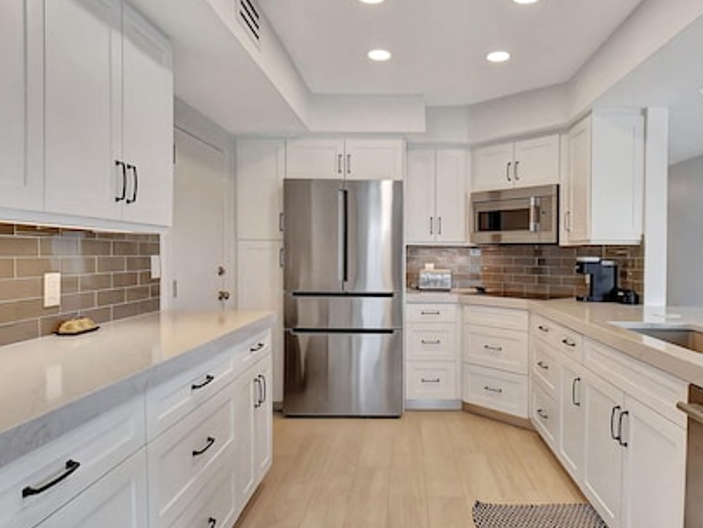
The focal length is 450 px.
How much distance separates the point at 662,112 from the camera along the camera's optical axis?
2.64 m

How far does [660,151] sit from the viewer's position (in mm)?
2687

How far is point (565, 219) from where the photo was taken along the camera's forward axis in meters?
3.10

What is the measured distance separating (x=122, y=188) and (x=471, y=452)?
2.42 m

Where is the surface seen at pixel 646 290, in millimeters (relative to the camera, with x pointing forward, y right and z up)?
(2735, 1956, -178)

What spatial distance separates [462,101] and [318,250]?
5.36 ft

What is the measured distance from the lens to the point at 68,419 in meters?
1.02

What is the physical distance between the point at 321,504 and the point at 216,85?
7.50ft

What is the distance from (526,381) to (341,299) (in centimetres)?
149

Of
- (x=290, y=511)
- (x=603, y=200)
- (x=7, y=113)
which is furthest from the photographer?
(x=603, y=200)

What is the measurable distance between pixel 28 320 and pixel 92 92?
812 millimetres

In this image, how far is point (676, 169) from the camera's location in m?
4.37

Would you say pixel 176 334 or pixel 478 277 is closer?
pixel 176 334

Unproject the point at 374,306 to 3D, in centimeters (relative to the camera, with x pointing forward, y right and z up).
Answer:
(343, 20, -32)

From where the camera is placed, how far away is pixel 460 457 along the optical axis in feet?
9.08

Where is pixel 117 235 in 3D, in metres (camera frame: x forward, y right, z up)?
(2.26, -1.05, 0.14)

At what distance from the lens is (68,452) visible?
1.06m

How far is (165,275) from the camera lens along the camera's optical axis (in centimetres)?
270

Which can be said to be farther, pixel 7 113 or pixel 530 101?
pixel 530 101

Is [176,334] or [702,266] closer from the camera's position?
[176,334]

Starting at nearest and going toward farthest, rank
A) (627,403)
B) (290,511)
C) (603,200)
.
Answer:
(627,403), (290,511), (603,200)

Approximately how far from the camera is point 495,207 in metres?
3.51

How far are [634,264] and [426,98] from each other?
1.96m
